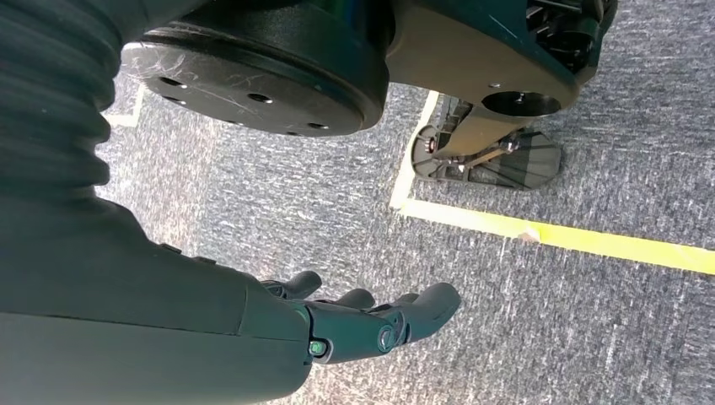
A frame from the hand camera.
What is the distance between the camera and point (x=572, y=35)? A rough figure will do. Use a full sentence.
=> From the lens, point (x=572, y=35) is about 39cm away.
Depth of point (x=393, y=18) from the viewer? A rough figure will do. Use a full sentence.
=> Measured from the camera, point (x=393, y=18) is 25cm away.
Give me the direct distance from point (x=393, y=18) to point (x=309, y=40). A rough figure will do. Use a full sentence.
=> Measured point to point, point (x=393, y=18) and point (x=309, y=40) are 9cm apart.
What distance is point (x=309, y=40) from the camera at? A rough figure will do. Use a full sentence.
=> The estimated depth of point (x=309, y=40) from the camera is 18cm.
